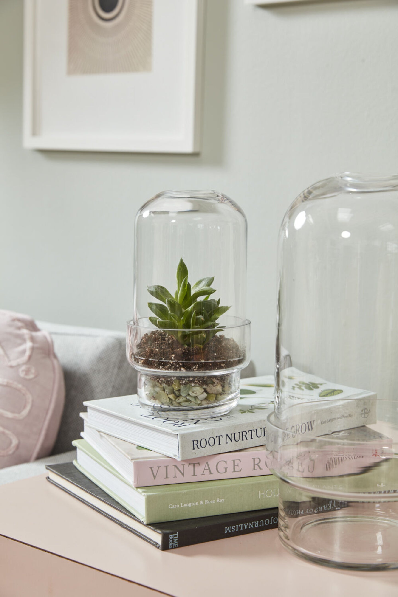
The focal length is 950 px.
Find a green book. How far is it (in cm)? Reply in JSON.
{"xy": [178, 493], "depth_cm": 94.9}
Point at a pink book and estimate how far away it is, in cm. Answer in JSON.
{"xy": [168, 467], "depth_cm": 95.4}
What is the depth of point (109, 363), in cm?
146.0
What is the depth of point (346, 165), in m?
1.36
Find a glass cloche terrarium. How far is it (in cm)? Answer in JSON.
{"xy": [190, 304], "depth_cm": 101.8}
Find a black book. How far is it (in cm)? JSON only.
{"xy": [160, 530], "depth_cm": 92.5}
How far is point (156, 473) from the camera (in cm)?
95.1
